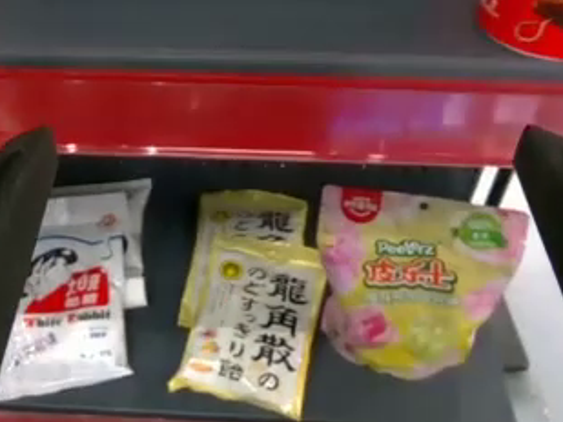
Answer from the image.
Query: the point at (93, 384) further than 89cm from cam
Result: No.
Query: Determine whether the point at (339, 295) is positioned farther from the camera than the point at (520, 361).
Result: No.
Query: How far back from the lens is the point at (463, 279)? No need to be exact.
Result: 55cm.
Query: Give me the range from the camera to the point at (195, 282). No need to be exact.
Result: 67cm.
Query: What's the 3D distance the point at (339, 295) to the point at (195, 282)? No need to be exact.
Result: 17cm.
